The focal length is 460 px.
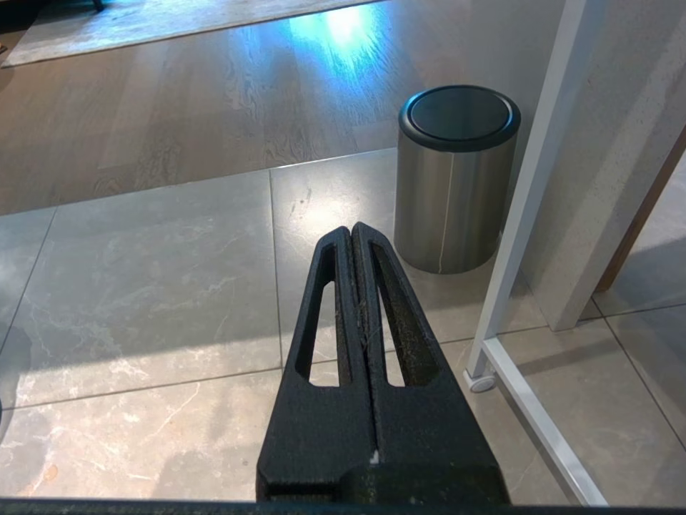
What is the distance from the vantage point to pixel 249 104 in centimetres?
142.5

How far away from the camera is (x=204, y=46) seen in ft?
5.665

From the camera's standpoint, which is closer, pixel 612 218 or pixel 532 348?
pixel 612 218

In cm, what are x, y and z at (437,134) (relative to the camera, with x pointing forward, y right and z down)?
(77.8, 15.6, -20.6)

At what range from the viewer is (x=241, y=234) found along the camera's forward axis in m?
1.055

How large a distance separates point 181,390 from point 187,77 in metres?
1.191

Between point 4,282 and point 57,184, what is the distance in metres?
0.348

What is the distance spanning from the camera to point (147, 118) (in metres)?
1.427

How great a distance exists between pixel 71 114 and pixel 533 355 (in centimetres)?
156.2

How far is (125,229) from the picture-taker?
1101 mm

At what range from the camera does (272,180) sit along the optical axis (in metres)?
1.172

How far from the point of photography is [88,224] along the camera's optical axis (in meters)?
1.123

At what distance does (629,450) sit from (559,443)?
9.26 inches

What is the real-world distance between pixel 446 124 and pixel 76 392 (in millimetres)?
832

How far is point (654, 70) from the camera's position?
0.526 meters

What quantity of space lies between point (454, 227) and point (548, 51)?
319mm

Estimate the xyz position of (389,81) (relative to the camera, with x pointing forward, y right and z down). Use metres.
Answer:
(1.438, 0.140, -0.548)

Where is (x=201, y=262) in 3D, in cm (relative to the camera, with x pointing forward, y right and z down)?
(101.0, -31.9, 1.1)

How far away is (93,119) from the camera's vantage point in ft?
4.773

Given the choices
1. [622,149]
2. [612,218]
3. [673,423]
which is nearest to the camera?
[622,149]

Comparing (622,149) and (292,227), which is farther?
(292,227)

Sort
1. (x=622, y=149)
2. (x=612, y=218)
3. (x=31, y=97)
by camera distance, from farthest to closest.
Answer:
(x=31, y=97) → (x=612, y=218) → (x=622, y=149)

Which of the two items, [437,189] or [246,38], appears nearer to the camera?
[437,189]
